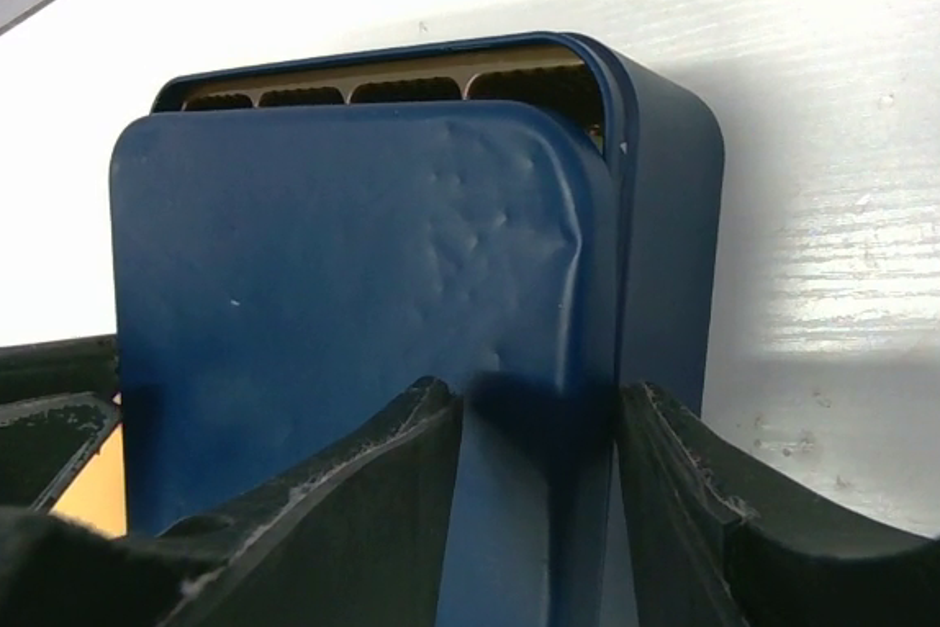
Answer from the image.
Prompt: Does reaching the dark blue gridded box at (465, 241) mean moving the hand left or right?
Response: Left.

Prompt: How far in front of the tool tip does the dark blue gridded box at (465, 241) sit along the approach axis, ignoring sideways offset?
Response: 2.7 cm.

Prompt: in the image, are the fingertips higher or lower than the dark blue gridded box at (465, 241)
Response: Lower.

